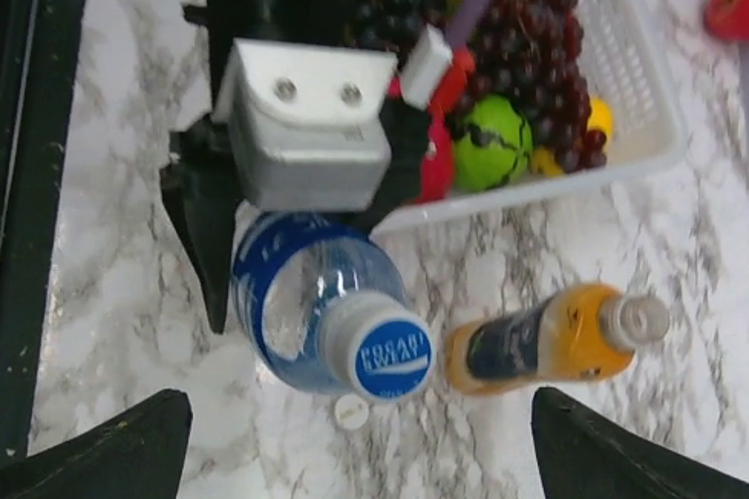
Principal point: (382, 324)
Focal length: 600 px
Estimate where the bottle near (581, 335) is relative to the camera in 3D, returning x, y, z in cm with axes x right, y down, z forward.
(11.8, 0.7, 35.6)
